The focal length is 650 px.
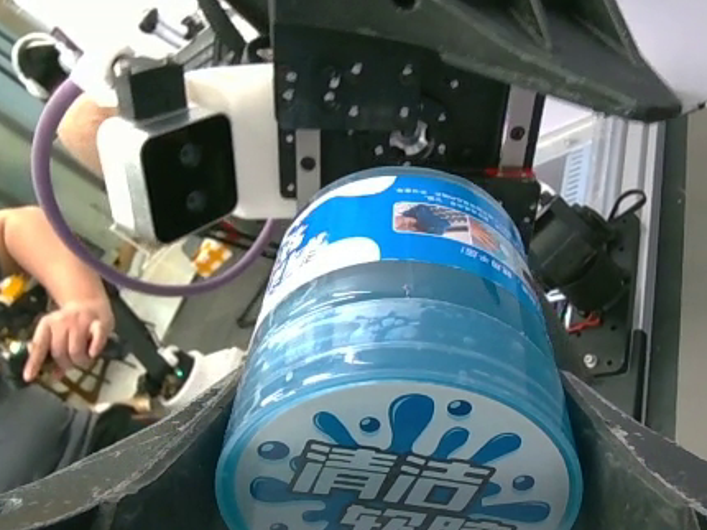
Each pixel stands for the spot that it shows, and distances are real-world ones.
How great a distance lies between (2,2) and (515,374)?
4.71m

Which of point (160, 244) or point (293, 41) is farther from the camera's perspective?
point (160, 244)

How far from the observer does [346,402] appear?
0.311 feet

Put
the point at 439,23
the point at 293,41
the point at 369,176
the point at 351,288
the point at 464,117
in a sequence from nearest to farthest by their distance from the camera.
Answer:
the point at 351,288 < the point at 369,176 < the point at 439,23 < the point at 293,41 < the point at 464,117

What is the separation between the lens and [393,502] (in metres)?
0.11

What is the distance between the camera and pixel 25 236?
0.94 m

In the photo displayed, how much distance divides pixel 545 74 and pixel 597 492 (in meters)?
0.11

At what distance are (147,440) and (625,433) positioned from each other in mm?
75

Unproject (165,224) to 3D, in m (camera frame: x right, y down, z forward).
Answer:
(-0.065, -0.014, 0.232)

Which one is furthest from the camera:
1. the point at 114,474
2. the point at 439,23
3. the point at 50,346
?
the point at 50,346

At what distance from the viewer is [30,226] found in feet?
3.11

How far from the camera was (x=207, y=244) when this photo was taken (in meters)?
3.75

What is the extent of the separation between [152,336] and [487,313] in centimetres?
111.4

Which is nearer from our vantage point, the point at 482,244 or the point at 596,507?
the point at 596,507

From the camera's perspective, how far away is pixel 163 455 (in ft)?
0.31

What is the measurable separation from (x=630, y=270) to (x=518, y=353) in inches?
24.04

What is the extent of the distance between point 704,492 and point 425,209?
0.08 metres

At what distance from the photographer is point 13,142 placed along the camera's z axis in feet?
14.88

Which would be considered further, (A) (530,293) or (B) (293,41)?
(B) (293,41)

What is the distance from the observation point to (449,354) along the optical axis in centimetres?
9.6

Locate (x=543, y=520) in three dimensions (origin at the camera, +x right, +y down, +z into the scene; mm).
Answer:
(33, 45, 108)

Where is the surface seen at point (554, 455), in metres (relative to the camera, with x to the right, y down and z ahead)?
(0.032, 0.030, 0.099)

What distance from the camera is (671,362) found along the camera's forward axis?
1.877 ft
